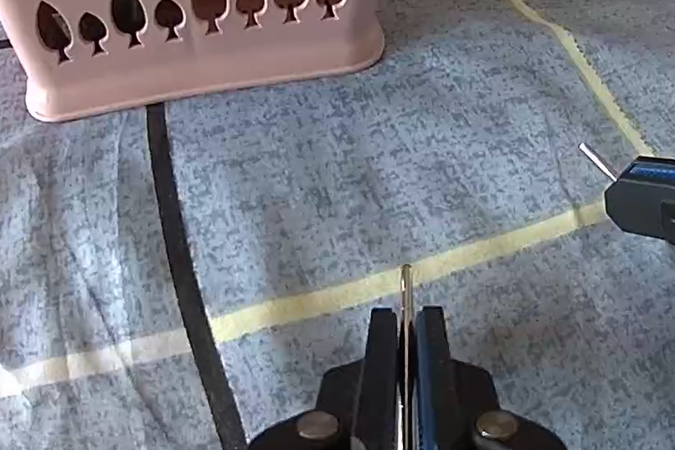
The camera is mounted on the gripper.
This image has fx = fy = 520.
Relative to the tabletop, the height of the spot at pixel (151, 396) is 0 inches.
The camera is 5 inches above the tabletop.
